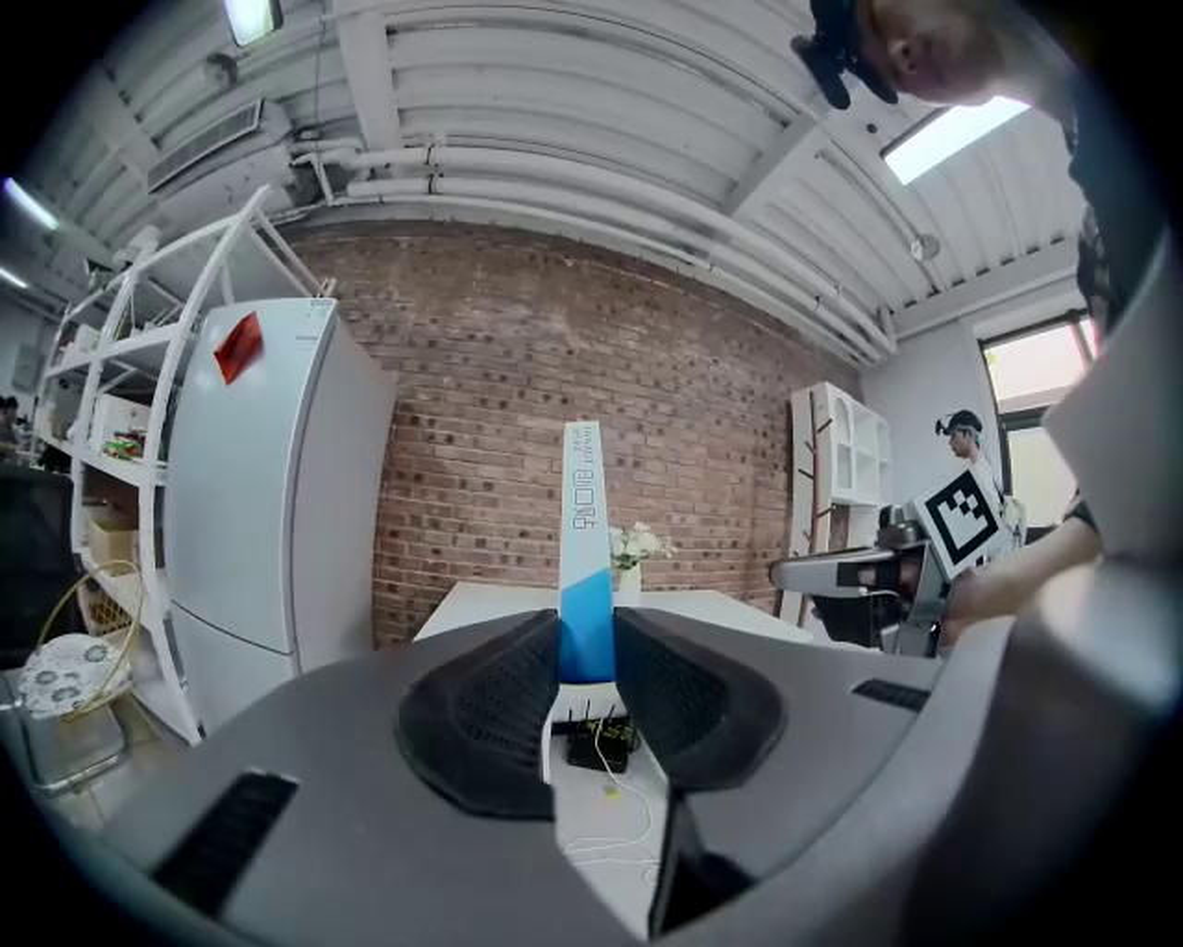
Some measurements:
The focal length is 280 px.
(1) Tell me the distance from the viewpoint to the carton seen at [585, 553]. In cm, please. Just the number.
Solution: 12.1
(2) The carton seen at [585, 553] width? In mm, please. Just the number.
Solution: 22
